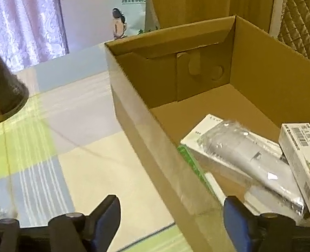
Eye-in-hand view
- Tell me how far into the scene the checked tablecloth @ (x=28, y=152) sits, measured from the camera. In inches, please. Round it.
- around 16 in
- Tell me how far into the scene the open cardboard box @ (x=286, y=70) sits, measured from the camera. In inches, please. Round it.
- around 15 in
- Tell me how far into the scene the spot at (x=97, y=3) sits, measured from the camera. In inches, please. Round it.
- around 34 in
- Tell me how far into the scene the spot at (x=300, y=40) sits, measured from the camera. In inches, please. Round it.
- around 30 in
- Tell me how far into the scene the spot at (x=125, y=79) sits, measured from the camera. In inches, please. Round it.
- around 12 in
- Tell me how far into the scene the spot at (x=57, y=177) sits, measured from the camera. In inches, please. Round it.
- around 15 in
